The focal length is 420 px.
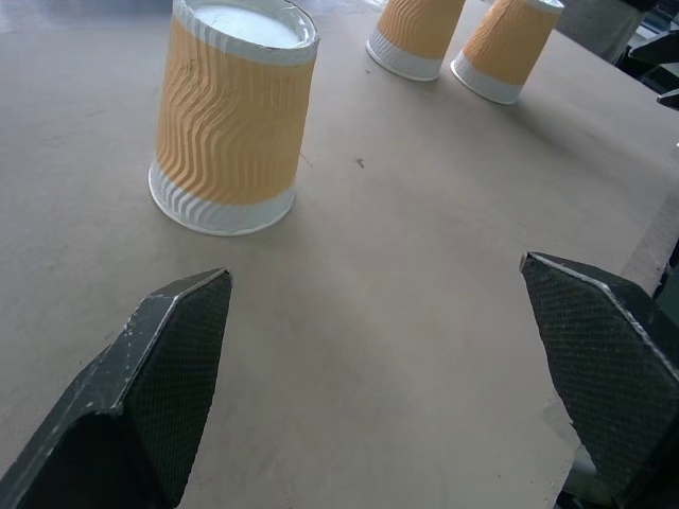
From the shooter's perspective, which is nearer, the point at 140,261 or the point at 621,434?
the point at 621,434

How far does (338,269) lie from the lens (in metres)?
0.194

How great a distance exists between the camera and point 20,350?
0.131 meters

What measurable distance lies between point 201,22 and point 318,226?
102 mm

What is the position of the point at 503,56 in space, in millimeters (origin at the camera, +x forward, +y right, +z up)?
(362, 143, 175)

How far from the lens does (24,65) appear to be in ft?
0.732

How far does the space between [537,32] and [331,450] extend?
372 mm

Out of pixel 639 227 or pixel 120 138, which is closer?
pixel 120 138

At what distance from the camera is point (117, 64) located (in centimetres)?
24.8

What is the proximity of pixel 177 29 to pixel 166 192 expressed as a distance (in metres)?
0.066

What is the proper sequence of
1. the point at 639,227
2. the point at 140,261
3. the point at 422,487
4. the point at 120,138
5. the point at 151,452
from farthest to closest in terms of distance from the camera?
1. the point at 639,227
2. the point at 120,138
3. the point at 140,261
4. the point at 422,487
5. the point at 151,452

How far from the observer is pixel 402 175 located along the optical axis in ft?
0.850

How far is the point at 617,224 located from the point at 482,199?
11.6 centimetres

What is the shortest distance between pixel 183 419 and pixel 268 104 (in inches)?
4.71

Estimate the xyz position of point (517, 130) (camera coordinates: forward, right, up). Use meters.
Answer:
(0.356, 0.152, 0.108)

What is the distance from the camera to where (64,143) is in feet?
0.639

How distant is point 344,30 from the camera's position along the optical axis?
383 millimetres

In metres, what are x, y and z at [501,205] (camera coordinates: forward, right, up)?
(0.271, 0.105, 0.034)

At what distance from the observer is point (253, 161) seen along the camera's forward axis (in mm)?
167

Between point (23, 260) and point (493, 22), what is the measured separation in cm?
37.3

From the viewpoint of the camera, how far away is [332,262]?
19.5 cm

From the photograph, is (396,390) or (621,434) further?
(396,390)

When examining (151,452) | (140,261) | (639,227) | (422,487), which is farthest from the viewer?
(639,227)
